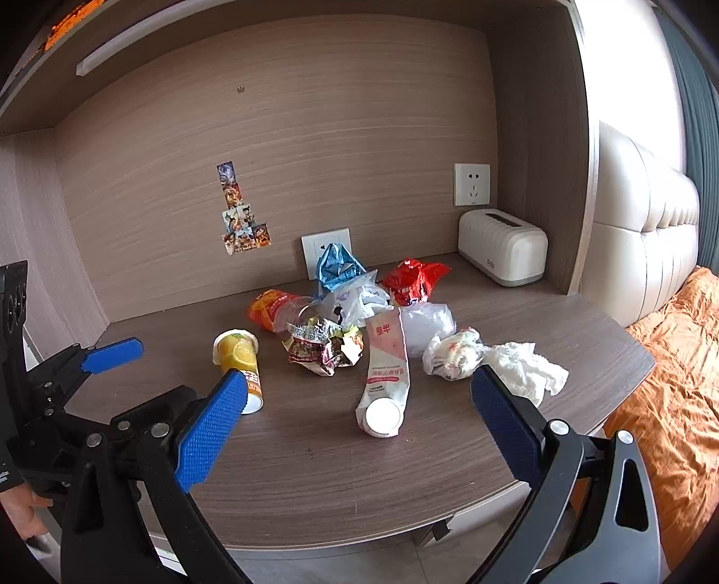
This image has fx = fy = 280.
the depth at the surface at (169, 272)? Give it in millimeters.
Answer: About 440 millimeters.
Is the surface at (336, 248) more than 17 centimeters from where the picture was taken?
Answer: yes
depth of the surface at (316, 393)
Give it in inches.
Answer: Close to 10.9 inches.
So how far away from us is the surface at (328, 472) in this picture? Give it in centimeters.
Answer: Approximately 19.8 centimeters.
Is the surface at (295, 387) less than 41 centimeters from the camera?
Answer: yes
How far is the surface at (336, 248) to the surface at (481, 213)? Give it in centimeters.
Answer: My estimate is 28.4 centimeters.
